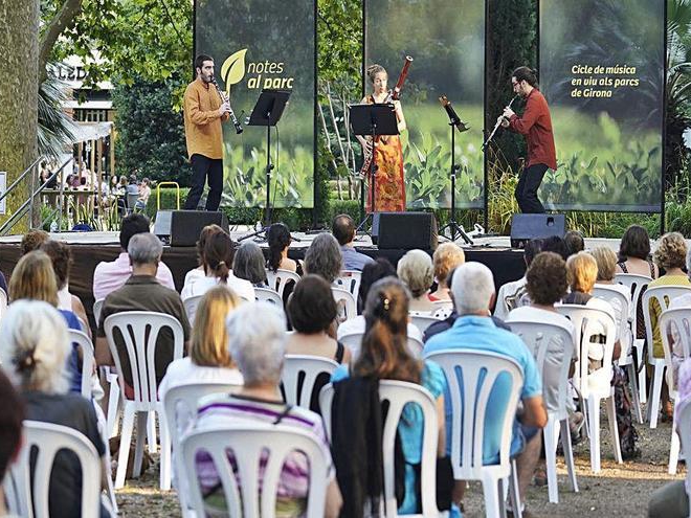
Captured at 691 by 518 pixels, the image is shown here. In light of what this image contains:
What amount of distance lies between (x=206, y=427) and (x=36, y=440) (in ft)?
2.02

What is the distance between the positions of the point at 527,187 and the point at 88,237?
5165mm

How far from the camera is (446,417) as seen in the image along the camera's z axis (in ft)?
30.1

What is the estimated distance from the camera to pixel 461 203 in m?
24.7

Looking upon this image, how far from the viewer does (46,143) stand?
36071 millimetres

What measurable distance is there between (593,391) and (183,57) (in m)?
27.7

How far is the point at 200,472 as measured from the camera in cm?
674

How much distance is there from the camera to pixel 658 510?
8.30 m

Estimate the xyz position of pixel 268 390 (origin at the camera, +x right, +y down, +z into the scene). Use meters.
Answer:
(-0.21, 0.37, 6.80)

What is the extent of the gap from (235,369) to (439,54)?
16639 millimetres

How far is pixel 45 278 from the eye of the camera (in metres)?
9.97

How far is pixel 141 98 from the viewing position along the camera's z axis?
74.5m

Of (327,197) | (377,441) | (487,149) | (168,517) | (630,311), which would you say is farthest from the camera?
(327,197)

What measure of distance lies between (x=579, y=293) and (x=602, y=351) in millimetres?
370

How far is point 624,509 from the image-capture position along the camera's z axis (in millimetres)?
11453

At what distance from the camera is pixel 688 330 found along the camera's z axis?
12391 millimetres

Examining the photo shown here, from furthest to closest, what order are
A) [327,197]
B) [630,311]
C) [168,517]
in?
[327,197], [630,311], [168,517]

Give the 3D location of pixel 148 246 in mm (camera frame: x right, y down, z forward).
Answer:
(-967, -62, 11939)

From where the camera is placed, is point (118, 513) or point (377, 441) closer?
point (377, 441)

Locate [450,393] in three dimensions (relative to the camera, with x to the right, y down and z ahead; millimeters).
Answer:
(394, 505, 9098)

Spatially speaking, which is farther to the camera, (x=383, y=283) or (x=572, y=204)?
(x=572, y=204)

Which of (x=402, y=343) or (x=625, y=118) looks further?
(x=625, y=118)

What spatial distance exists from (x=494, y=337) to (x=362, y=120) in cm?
1297
